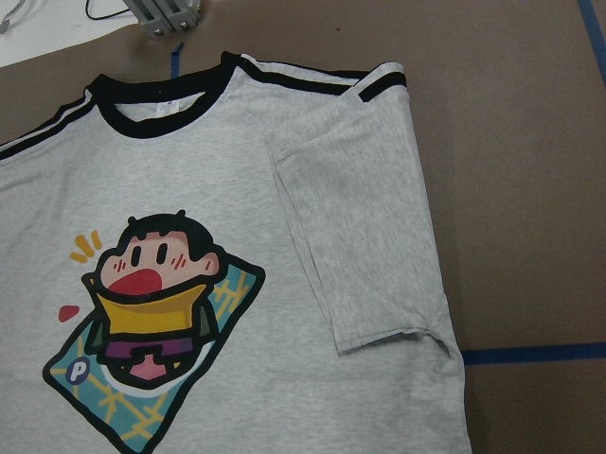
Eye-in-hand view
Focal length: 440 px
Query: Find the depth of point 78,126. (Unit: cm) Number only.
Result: 49.3
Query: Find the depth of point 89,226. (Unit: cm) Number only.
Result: 44.1
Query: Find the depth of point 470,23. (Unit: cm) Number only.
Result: 40.1
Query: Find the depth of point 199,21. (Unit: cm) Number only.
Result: 49.6
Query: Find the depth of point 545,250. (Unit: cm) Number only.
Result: 31.7
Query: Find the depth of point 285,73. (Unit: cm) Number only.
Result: 43.2
